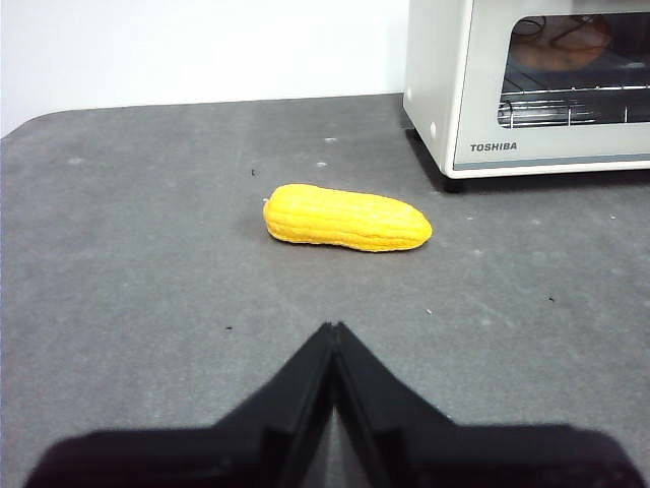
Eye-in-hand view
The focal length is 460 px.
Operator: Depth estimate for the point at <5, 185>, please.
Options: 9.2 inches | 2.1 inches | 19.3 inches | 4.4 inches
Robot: 19.3 inches
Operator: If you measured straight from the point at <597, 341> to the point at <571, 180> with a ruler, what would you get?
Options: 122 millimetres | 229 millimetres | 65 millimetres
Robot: 229 millimetres
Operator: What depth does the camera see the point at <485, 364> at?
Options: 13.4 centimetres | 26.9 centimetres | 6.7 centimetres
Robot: 26.9 centimetres
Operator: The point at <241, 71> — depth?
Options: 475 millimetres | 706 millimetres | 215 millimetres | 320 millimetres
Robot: 706 millimetres
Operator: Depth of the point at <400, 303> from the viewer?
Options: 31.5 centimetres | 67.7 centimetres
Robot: 31.5 centimetres
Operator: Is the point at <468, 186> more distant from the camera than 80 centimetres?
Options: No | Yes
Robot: No
